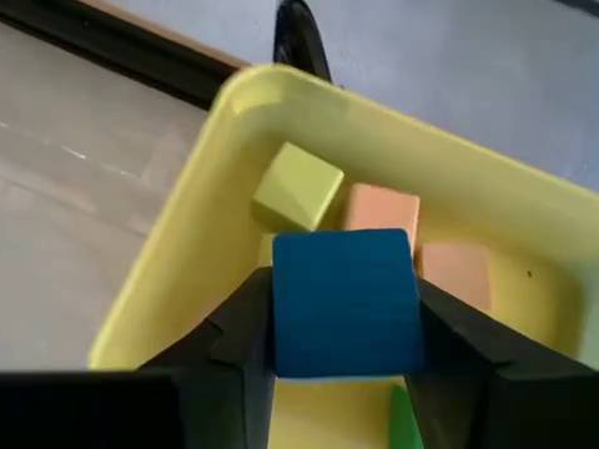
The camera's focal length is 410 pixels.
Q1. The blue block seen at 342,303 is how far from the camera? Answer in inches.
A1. about 3.2 inches

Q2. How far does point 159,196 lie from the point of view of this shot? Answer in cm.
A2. about 19.3 centimeters

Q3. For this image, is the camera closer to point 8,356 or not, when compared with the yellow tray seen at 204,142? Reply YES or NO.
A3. NO

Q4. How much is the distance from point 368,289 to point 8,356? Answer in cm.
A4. about 17.0 centimeters

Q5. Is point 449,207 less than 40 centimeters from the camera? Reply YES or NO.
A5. YES

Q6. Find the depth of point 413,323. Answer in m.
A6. about 0.082 meters

